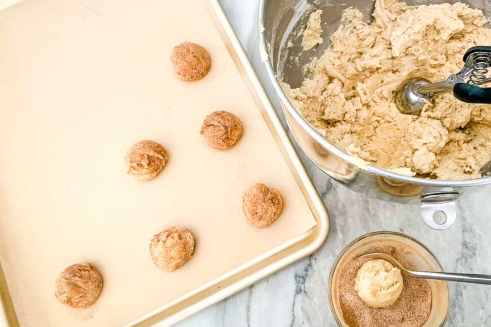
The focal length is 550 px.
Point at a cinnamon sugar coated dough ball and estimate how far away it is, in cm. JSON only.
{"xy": [78, 285], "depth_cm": 44.7}
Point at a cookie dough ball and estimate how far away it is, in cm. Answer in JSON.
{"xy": [378, 283], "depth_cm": 41.4}
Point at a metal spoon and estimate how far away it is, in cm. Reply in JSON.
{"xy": [466, 277], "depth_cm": 40.8}
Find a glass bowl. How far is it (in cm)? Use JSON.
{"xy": [419, 263], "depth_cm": 44.3}
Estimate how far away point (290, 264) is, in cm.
47.1
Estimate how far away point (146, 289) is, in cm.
46.0
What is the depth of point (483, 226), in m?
0.480
